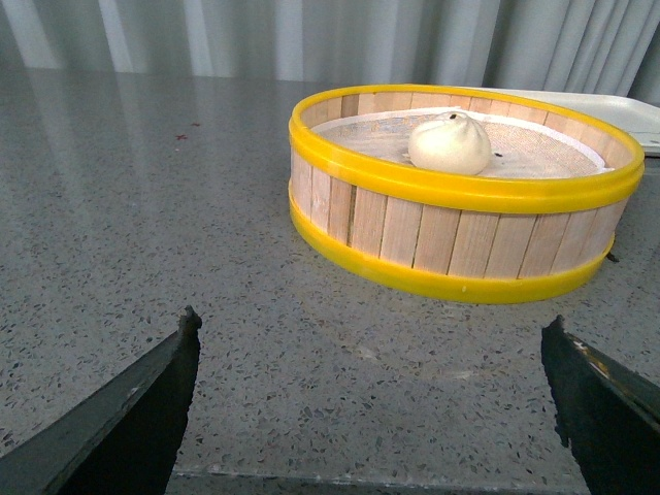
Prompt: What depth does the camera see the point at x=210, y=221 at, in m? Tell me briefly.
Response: The camera sees the point at x=210, y=221 at a depth of 0.280 m.

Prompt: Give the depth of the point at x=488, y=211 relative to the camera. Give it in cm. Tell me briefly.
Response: The depth of the point at x=488, y=211 is 18.7 cm.

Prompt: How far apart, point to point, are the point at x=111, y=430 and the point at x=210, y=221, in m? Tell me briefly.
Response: The Euclidean distance from the point at x=111, y=430 to the point at x=210, y=221 measures 0.225 m.

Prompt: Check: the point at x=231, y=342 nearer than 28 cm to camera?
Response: Yes.

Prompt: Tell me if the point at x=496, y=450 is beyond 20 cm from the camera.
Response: No.

